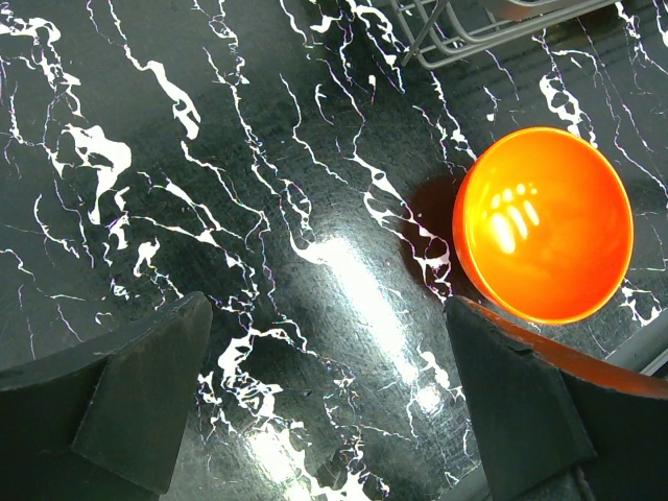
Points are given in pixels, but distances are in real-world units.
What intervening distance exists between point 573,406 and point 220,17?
0.914 ft

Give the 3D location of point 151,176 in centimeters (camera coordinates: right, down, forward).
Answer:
(-10.8, -4.5, 23.7)

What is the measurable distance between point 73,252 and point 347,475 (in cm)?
20.7

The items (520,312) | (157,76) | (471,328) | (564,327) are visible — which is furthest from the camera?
(564,327)

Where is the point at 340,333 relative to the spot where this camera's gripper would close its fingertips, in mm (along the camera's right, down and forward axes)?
(5, 30, 106)

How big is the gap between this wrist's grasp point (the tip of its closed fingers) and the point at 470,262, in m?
0.102

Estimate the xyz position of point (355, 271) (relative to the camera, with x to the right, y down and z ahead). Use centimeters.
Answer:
(1.3, 1.1, 26.0)

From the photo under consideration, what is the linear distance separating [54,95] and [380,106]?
0.195m

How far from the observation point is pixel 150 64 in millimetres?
242

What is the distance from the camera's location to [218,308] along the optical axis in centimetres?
24.0

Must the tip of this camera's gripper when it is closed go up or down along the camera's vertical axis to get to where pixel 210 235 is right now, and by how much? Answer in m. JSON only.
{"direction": "up", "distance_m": 0.031}

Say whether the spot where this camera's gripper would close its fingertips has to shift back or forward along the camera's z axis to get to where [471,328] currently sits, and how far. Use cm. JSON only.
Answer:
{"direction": "back", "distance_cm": 3.6}

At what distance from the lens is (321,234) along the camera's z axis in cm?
25.7

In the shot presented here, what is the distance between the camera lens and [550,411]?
0.224 feet

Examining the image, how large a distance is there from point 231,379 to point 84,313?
0.089m

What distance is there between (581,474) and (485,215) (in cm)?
21.4

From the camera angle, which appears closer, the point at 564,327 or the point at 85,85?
the point at 85,85

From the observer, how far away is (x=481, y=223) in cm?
25.8

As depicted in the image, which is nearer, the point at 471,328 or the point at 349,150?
the point at 471,328

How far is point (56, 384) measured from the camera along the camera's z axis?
0.061m

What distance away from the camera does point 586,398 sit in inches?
2.40

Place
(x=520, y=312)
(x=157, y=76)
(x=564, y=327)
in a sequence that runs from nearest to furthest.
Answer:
(x=520, y=312)
(x=157, y=76)
(x=564, y=327)

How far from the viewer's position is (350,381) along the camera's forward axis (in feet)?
0.833

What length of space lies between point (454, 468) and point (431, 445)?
17.5 centimetres

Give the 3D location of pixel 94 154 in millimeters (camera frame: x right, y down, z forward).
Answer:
(-138, -57, 231)

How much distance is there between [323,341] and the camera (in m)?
0.252

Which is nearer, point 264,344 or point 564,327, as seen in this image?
point 264,344
